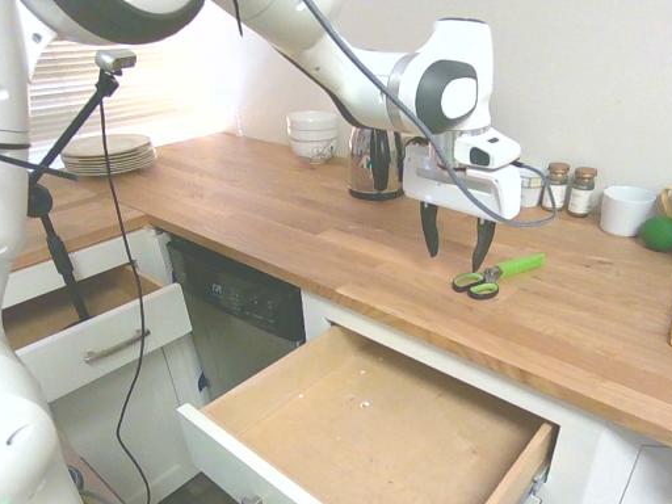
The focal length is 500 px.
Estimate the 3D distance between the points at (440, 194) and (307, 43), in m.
0.348
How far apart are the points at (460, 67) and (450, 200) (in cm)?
20.5
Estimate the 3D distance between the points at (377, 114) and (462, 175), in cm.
16.2
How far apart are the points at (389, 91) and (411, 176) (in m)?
0.202
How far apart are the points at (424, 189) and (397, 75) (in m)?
0.218
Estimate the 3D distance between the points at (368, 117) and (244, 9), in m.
0.251
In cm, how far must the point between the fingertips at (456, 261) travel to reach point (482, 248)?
6.9
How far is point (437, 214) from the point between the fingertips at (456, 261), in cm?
8.3
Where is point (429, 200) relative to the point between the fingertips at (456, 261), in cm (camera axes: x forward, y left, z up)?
-4.0, 4.8, 9.3
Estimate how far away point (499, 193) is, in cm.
68.9
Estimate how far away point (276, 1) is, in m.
0.413
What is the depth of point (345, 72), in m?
0.630
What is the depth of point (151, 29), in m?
0.309
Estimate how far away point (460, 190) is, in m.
0.740
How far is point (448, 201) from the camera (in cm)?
76.4
